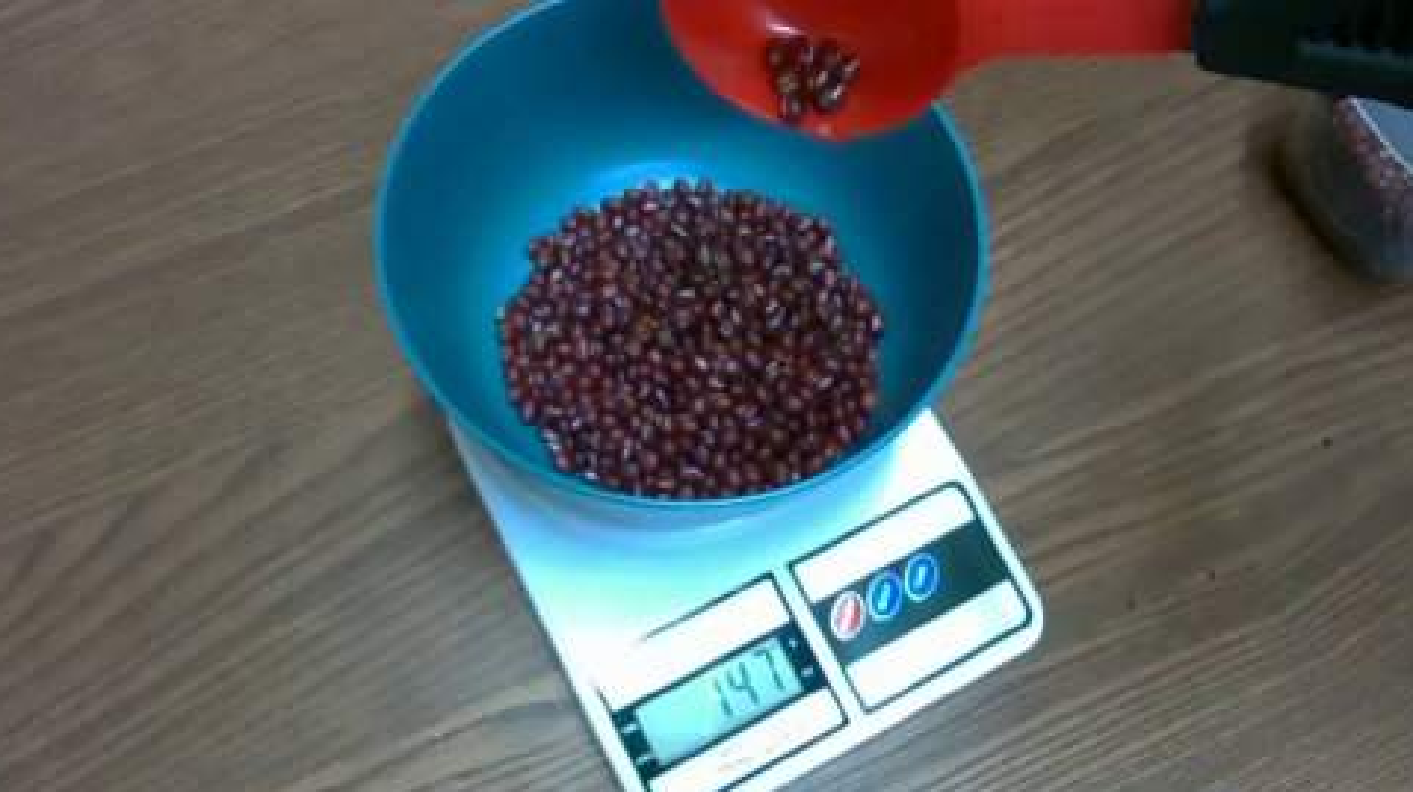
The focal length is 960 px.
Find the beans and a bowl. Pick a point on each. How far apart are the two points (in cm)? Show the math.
Beans: pixel (693, 341), depth ≈ 31.3 cm
Bowl: pixel (438, 178), depth ≈ 28.5 cm
Offset in the image plane ≈ 8.6 cm
Depth offset = 31.3 - 28.5 = 2.8 cm
Total distance = √(offset in the image plane² + depth offset²) = √(8.6² + 2.8²) = 9.0 cm
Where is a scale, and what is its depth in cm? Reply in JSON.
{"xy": [663, 604], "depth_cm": 31.7}
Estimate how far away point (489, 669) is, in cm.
32.9
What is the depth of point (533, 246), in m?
0.326
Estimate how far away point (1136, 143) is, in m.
0.408
